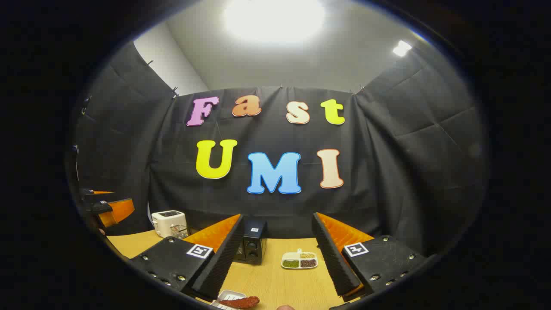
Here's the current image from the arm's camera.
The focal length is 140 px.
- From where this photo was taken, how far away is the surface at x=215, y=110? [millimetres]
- About 1011 mm.
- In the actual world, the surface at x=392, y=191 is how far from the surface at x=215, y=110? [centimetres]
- About 148.6 cm.
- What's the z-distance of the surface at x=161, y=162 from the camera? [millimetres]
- About 855 mm.
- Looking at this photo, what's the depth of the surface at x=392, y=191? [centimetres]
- About 62.5 cm.
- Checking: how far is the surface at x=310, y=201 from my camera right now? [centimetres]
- About 80.1 cm.
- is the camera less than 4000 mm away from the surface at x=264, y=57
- Yep.
